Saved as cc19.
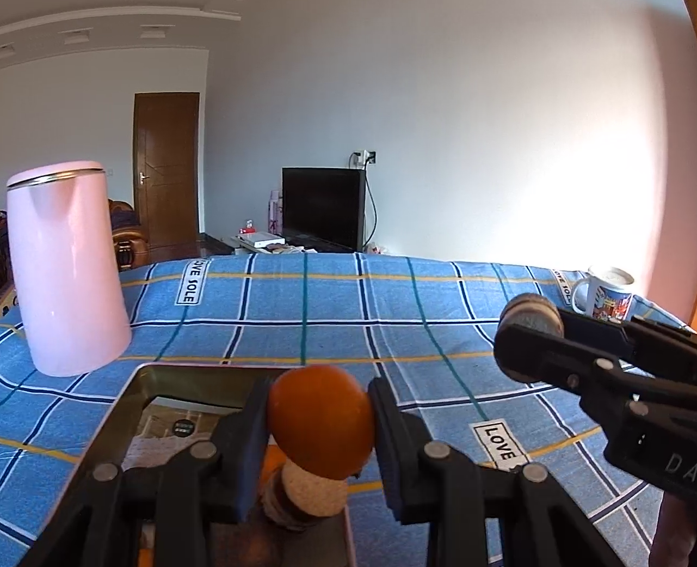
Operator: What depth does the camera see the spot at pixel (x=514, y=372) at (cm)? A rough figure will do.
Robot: 12 centimetres
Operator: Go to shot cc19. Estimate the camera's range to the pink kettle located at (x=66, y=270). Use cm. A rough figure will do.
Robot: 23 centimetres
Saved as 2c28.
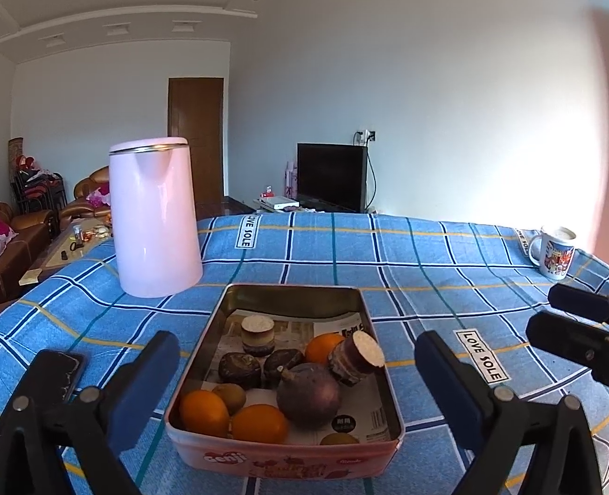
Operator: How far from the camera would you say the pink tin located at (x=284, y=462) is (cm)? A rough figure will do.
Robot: 14 centimetres
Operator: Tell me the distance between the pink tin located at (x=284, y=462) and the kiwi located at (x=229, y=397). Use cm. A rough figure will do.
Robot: 7 centimetres
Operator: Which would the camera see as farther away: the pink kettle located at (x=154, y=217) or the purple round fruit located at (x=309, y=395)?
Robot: the pink kettle
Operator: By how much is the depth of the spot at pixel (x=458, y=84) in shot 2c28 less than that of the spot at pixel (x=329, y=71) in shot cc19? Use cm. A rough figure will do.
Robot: 71 centimetres
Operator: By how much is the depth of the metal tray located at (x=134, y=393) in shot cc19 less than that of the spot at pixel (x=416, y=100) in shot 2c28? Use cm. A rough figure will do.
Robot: 122 centimetres
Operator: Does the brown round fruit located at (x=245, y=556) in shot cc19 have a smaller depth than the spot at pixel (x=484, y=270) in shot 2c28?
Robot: yep
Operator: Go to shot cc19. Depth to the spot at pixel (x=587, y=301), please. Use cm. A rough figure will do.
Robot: 46 centimetres
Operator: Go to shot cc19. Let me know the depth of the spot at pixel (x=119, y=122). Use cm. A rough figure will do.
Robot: 300 centimetres
